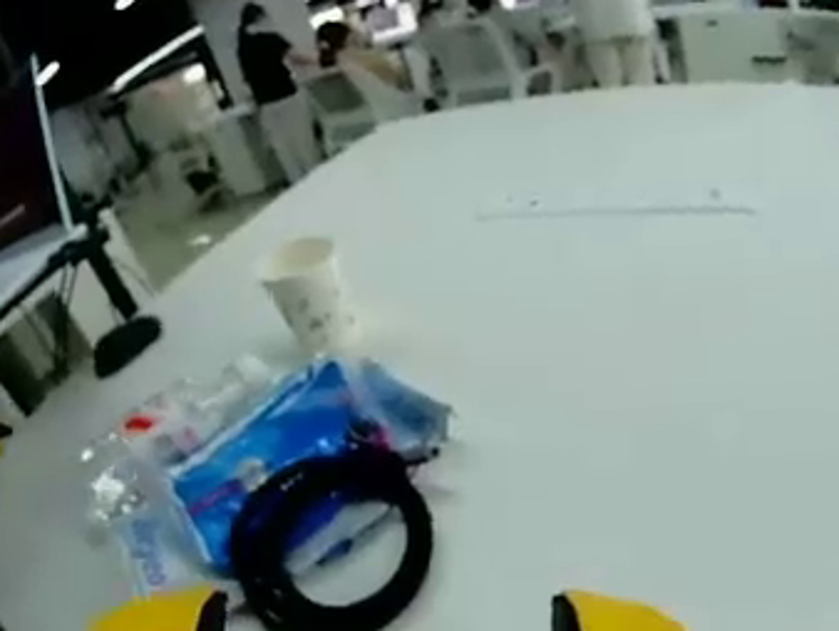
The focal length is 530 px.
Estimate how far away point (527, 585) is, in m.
0.21
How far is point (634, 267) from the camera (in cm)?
38.4
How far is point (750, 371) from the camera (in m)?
0.26
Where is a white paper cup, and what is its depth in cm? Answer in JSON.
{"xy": [304, 279], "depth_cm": 37.7}
